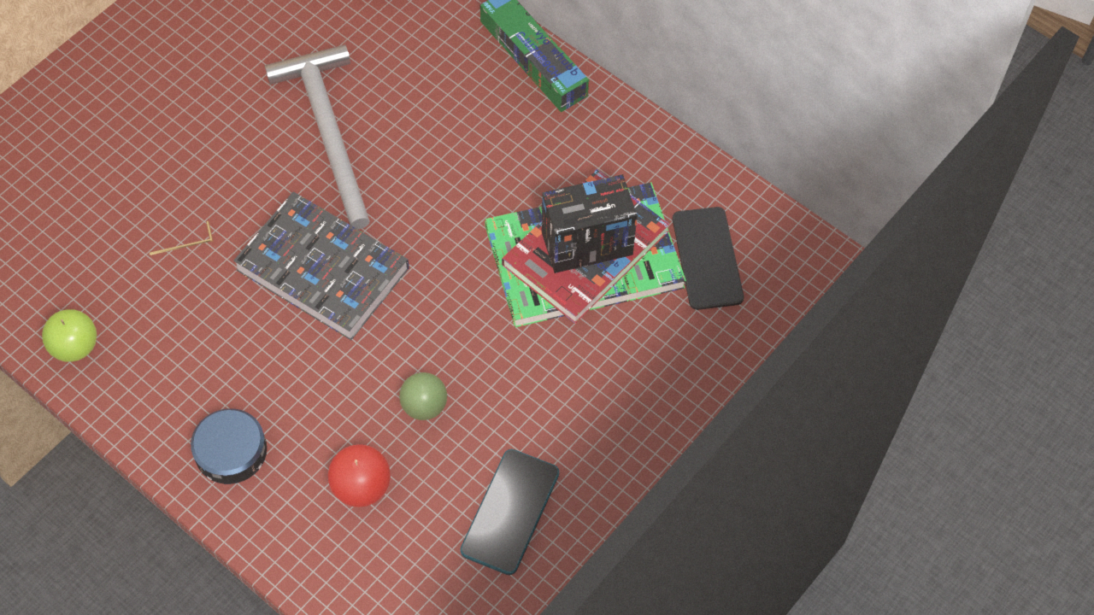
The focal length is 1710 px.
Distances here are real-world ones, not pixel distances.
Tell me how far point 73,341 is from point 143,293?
0.403 feet

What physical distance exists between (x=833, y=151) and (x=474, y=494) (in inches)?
30.56

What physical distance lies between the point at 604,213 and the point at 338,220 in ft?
1.151

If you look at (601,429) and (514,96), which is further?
(514,96)

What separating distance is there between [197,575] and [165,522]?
0.368 feet

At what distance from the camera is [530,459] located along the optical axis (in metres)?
2.011

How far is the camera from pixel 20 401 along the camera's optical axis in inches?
108.83

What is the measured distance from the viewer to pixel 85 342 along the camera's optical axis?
2.040 meters

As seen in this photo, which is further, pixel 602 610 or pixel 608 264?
pixel 608 264

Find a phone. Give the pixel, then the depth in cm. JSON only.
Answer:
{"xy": [708, 258], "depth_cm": 214.5}

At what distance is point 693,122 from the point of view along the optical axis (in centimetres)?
261.5

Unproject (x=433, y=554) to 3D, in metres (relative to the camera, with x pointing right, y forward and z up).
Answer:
(-0.130, 1.963, -0.284)

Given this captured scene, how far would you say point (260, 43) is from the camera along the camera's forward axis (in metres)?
2.305

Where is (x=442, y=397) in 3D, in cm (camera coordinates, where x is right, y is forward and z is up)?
(-12.3, 201.1, -10.6)

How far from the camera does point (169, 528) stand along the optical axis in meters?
2.875

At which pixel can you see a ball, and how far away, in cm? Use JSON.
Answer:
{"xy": [423, 396], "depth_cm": 199.9}

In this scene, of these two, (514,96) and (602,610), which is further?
(514,96)

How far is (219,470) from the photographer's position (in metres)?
1.972

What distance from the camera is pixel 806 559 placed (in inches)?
100.34
